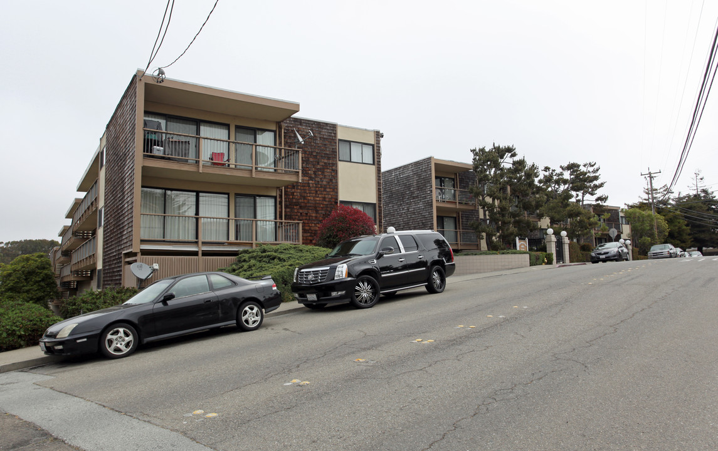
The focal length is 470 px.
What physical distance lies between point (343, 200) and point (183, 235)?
7.68 meters

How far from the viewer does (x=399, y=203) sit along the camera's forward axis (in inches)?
1266

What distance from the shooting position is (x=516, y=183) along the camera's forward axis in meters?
29.4

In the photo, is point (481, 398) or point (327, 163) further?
point (327, 163)

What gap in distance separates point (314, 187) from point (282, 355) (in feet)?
47.0

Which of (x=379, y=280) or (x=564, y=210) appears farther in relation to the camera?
(x=564, y=210)

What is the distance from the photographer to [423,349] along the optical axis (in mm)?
6883

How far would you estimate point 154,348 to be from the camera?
900 centimetres

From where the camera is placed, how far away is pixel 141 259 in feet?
49.1

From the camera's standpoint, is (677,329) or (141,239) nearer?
(677,329)

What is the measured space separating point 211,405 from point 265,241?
13541mm

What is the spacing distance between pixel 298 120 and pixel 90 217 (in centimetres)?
1262

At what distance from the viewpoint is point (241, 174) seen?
57.4 ft

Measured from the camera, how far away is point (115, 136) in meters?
19.6

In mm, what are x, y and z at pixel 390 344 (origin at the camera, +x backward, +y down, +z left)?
(-7336, 1852, -486)

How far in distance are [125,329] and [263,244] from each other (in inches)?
367

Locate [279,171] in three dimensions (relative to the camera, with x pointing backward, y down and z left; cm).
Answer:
(-1880, -213, 314)

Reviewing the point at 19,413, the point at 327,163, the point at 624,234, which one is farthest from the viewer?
the point at 624,234

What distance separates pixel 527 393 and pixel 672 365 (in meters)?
2.18

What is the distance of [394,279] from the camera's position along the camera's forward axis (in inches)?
497

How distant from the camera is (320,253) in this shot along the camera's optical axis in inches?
667

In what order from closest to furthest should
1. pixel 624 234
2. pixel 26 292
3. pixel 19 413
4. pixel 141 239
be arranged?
pixel 19 413
pixel 141 239
pixel 26 292
pixel 624 234

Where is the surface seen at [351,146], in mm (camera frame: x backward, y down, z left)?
(-22734, -3782, 362)
